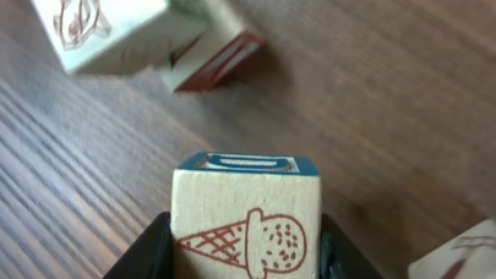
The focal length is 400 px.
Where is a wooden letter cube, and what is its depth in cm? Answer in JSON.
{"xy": [245, 200], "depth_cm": 7.8}
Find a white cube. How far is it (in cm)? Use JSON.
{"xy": [118, 1], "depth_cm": 8.7}
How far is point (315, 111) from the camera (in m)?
0.136
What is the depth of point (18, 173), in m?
0.171
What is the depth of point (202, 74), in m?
0.120
